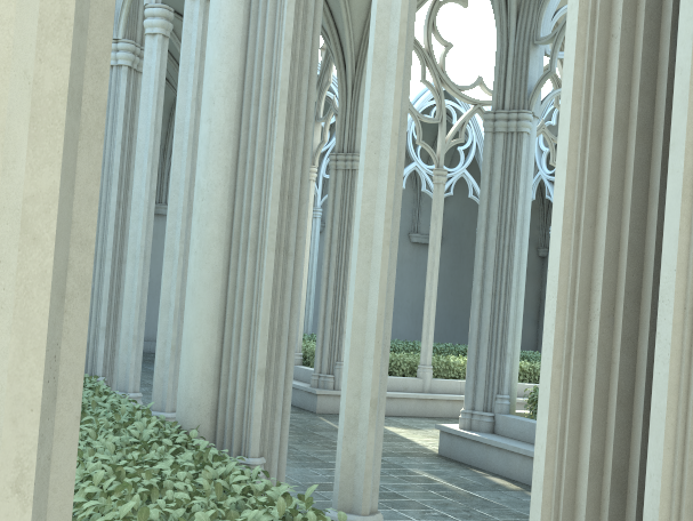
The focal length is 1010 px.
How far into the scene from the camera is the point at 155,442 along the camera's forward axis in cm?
501

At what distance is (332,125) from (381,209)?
25.0m

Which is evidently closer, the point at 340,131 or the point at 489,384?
the point at 489,384

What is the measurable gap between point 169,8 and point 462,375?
1034cm

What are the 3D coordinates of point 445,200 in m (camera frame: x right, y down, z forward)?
(3.06, -1.85, 31.37)

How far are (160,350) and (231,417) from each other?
188 centimetres

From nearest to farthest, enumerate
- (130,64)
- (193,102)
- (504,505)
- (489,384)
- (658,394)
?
(658,394)
(193,102)
(504,505)
(130,64)
(489,384)

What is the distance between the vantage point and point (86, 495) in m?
3.83

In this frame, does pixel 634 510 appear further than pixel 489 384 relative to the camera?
No

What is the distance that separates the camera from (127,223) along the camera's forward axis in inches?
393

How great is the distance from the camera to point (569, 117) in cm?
255

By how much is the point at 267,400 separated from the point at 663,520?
11.9 feet

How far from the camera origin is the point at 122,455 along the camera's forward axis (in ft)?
15.5

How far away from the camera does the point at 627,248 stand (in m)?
2.48

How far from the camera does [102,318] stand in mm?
9696

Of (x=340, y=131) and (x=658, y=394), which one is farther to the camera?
(x=340, y=131)

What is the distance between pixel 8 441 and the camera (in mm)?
1529

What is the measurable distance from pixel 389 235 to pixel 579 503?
1928 mm

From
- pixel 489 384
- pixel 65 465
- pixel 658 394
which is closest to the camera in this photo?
pixel 65 465

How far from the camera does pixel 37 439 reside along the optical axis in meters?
1.55

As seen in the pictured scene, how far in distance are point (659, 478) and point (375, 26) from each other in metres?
2.66

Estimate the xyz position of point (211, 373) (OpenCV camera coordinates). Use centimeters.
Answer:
(-75, 62, 559)

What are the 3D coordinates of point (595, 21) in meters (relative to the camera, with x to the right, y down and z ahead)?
(0.62, -0.60, 2.55)
